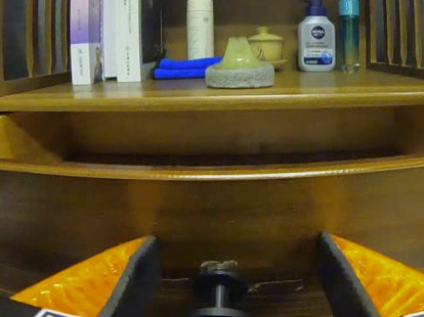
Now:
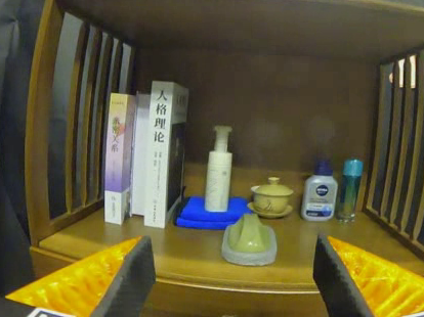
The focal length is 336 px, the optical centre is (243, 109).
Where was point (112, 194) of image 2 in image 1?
[78, 48]
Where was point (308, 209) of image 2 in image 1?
[306, 56]
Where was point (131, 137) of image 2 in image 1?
out of view
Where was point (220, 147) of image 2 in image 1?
out of view
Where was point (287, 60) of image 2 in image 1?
out of view
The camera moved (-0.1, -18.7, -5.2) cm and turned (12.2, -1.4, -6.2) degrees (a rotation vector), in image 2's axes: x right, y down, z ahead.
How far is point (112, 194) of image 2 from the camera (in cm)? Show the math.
In image 1: (78, 48)
Lens distortion: too large to triangulate
Depth by eye ≈ 49.3 cm
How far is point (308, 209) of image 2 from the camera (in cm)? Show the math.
In image 1: (306, 56)
Lens distortion: too large to triangulate
Depth by eye ≈ 60.6 cm
